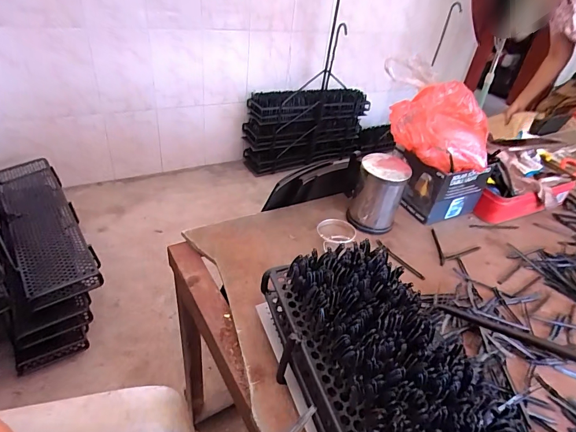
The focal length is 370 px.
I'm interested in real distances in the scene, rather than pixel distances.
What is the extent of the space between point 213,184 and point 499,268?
4.074ft

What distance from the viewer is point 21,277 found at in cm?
79.5

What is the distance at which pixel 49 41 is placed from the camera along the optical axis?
3.566ft

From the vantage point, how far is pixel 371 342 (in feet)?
1.037

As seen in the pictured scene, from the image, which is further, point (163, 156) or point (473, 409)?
point (163, 156)

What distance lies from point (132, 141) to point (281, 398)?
4.418ft

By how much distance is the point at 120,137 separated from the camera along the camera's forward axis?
1.446 m

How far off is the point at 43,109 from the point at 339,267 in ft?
4.300

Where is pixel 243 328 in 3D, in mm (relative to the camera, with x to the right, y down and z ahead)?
(-55, 138, 453)

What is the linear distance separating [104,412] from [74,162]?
1343mm

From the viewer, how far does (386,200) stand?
604 millimetres

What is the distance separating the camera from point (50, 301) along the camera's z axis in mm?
805

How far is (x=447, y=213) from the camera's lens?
2.245 feet

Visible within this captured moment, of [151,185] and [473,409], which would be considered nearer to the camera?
[473,409]

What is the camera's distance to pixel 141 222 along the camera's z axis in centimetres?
136.7

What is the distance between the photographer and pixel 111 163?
1463mm

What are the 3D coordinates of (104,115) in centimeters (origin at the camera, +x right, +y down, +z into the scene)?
(-67.3, -37.0, 135.6)

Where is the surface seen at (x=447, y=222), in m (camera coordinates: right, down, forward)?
(0.300, 0.011, 0.697)

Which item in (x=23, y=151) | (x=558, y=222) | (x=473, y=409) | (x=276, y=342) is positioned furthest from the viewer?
(x=23, y=151)

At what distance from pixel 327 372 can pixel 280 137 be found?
1443 millimetres

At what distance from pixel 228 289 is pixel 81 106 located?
1.132 m

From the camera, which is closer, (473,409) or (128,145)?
(473,409)

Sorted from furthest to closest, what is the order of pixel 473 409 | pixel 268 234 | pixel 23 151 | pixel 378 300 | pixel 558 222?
pixel 23 151, pixel 558 222, pixel 268 234, pixel 378 300, pixel 473 409
